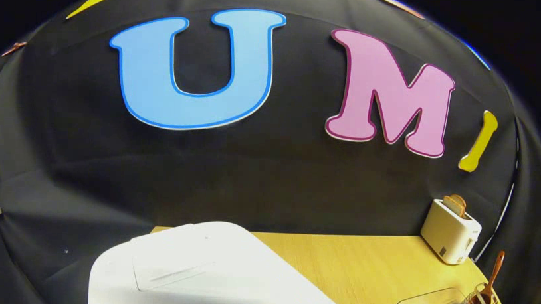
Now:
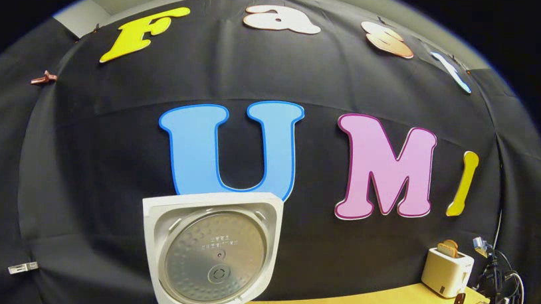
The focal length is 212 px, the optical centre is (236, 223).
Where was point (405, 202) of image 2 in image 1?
[415, 136]
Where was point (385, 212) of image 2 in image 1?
[390, 140]
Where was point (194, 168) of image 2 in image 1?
[145, 78]
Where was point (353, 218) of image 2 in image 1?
[349, 138]
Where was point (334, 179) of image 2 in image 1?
[327, 94]
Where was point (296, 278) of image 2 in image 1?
[275, 206]
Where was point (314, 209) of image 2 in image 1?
[298, 120]
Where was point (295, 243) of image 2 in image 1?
[273, 164]
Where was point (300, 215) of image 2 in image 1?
[280, 126]
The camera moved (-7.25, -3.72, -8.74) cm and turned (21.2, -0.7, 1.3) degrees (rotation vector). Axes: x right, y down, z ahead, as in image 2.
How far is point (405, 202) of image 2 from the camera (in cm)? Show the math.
In image 1: (415, 136)
Lens distortion: too large to triangulate
Depth by eye ≈ 46.0 cm
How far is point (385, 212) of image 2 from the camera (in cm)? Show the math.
In image 1: (390, 140)
Lens distortion: too large to triangulate
Depth by eye ≈ 48.0 cm
